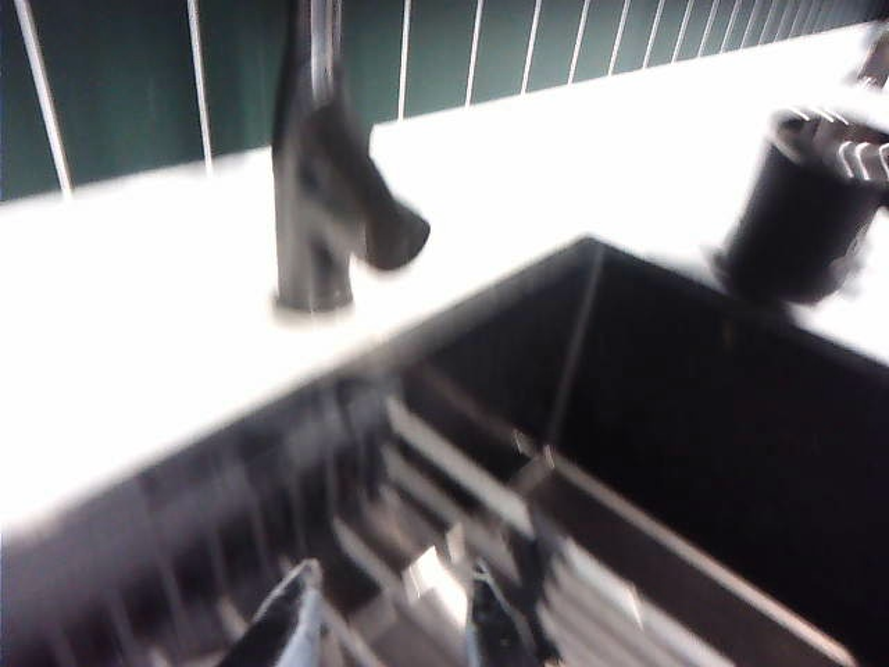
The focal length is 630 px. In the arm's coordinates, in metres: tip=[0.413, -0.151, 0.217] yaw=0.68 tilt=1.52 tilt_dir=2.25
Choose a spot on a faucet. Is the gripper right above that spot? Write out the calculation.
Faucet: pixel (338, 211)
Spot straight below the gripper: below the image
Error right in the image ≈ -0.047 m
Error up in the image ≈ 0.213 m
Image right, in the arm's axes = (cos(yaw), sin(yaw)) = (cos(0.68), sin(0.68)) = (0.778, 0.629)
Image up, in the arm's axes = (-sin(yaw), cos(yaw)) = (-0.629, 0.778)
Move = error right * image right + error up * image up = -0.047 * (0.778, 0.629) + 0.213 * (-0.629, 0.778) = (-0.171, 0.136) m
Goal = tip + move = (0.413, -0.151) + (-0.171, 0.136) = (0.242, -0.015) m
Distance to move = sqrt((-0.171)^2 + 0.136^2) = 0.218 m
Lined up (within 0.02 m)? 0.218 >= 0.02, so no
